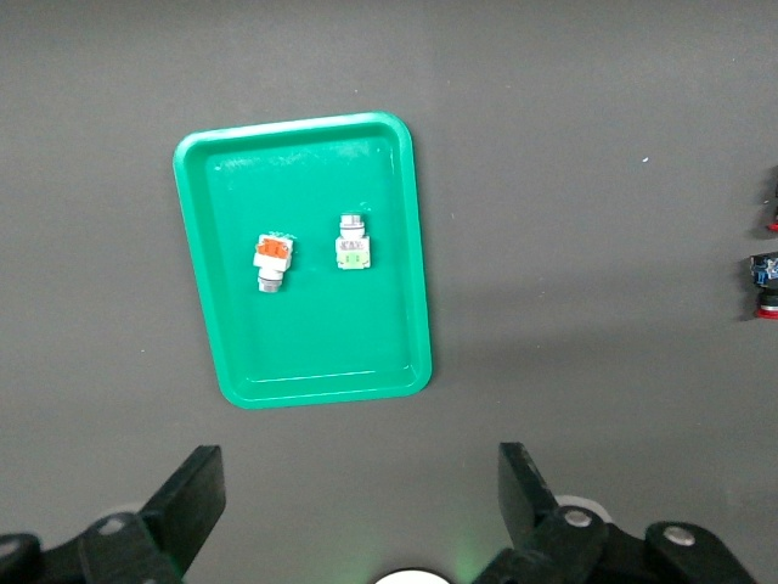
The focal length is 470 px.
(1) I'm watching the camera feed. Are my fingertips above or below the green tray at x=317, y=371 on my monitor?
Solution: below
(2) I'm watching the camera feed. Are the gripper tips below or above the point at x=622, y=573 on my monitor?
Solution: above
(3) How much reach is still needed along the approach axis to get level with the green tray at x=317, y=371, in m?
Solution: 0.434
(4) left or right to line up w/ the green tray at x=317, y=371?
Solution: left
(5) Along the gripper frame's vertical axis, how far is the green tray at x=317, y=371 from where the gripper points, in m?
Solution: down by 0.071
